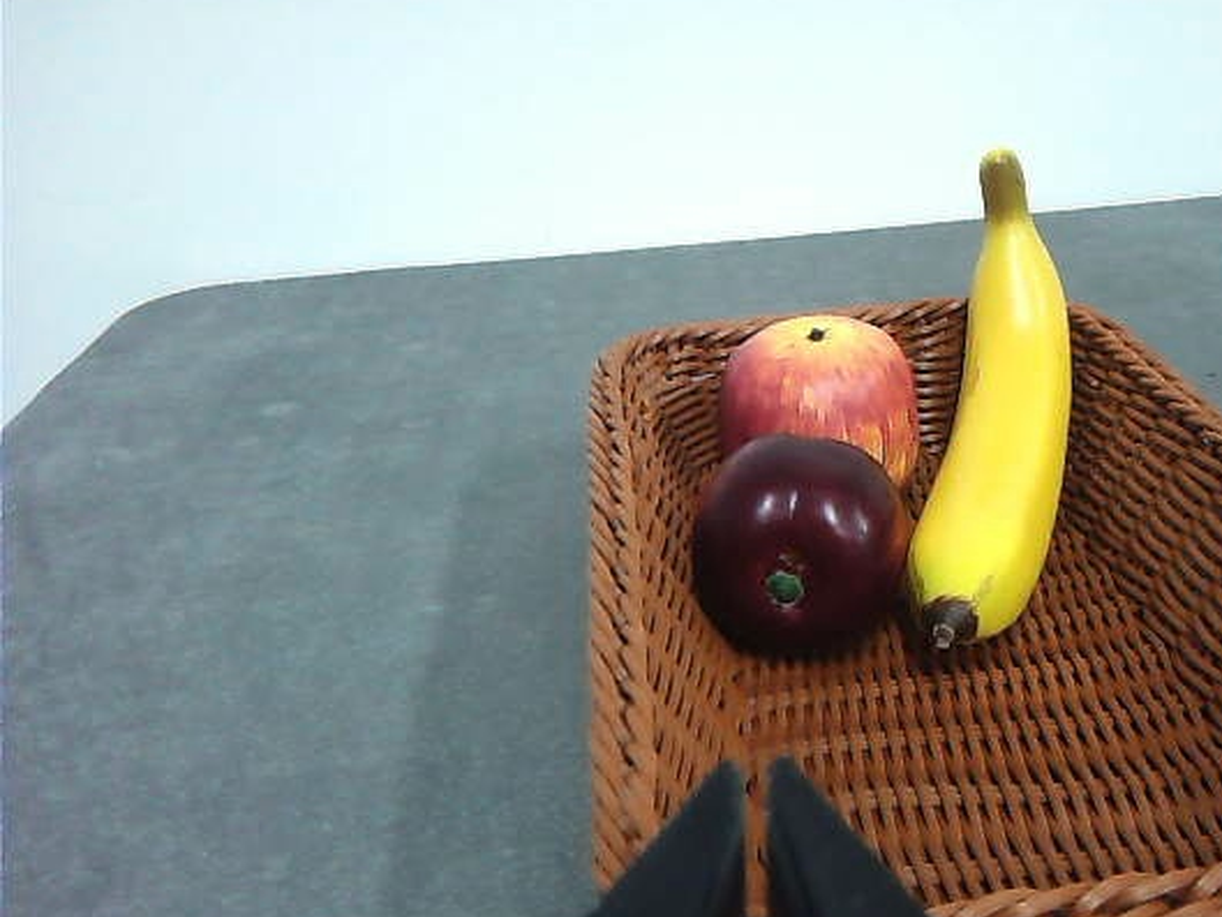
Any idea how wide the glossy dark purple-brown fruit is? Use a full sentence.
A grasp on the glossy dark purple-brown fruit requires a jaw opening of about 6.0 cm.

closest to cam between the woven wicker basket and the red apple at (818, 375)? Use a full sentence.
Of the woven wicker basket and the red apple at (818, 375), the one in front from the camera's view is the woven wicker basket.

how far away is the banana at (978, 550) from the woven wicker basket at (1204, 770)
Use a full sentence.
The actual distance between the woven wicker basket at (1204, 770) and the banana at (978, 550) is close to 8.0 cm.

